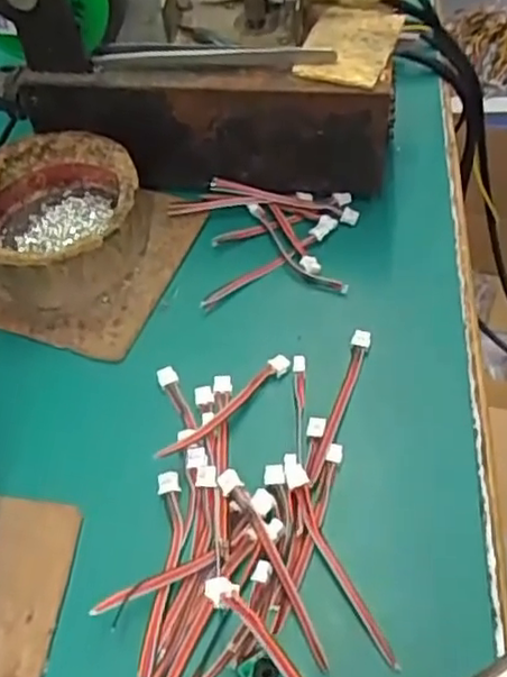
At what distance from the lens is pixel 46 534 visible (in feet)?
0.93

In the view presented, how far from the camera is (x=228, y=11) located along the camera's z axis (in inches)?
14.15

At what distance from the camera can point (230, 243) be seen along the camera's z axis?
36.2 cm

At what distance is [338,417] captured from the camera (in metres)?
0.30

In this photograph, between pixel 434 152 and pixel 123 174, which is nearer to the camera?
pixel 123 174

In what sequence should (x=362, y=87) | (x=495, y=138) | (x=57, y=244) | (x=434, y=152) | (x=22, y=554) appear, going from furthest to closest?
(x=495, y=138) > (x=434, y=152) > (x=57, y=244) > (x=362, y=87) > (x=22, y=554)

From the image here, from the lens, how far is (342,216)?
36.6 centimetres

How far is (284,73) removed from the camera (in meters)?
0.33

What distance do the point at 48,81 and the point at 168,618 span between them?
0.797ft

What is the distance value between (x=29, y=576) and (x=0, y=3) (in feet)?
0.79

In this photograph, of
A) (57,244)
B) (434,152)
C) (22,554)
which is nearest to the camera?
(22,554)

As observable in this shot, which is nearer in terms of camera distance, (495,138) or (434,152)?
(434,152)

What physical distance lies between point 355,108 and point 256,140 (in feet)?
0.17

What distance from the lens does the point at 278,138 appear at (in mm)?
348

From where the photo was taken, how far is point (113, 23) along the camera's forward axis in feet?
1.27

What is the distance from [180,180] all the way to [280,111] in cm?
7.3

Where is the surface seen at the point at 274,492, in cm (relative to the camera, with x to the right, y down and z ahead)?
(0.8, 5.9, 28.6)

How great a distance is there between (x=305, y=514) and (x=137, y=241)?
153 millimetres

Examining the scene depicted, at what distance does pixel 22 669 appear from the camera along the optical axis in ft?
0.84

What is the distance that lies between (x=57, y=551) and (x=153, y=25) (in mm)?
258

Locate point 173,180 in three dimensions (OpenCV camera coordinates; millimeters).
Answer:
(-43, -84, 381)

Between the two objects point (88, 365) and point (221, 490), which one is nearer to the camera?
point (221, 490)

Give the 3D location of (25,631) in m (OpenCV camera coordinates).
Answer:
(-0.080, 0.103, 0.264)
